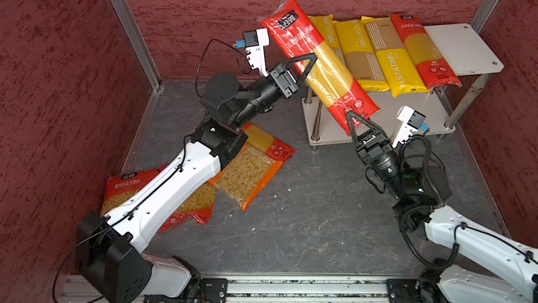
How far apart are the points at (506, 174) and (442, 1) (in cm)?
58.2
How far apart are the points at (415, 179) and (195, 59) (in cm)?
94.8
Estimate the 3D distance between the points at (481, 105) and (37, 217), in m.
1.316
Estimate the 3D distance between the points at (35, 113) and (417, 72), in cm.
90.0
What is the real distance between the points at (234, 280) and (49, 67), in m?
0.698
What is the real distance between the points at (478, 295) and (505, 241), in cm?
14.7
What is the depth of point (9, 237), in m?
0.603
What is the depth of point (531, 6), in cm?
82.7
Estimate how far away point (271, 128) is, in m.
1.087
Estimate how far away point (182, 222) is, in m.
0.849
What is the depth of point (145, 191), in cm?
45.8
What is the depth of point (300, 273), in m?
0.800
